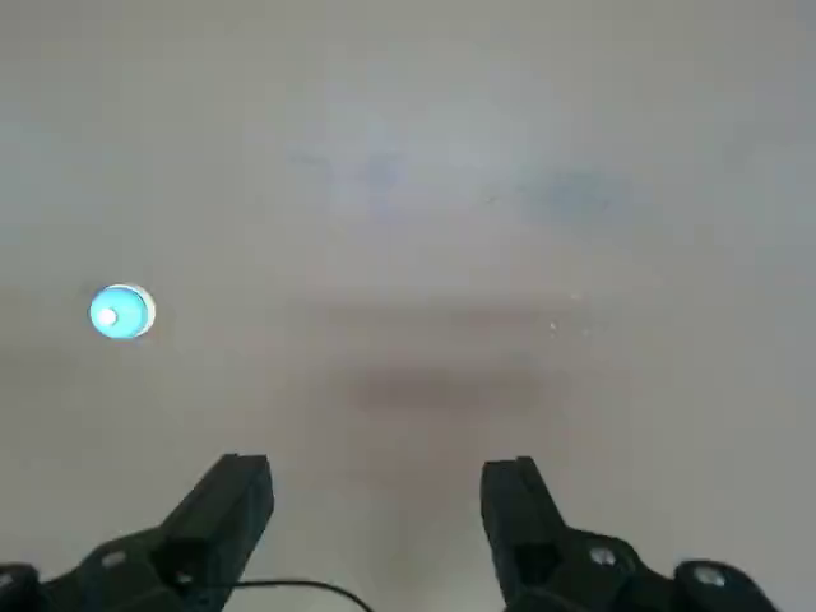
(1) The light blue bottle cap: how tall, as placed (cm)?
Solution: Approx. 3.7cm.
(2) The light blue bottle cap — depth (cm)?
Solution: Approx. 54.0cm.
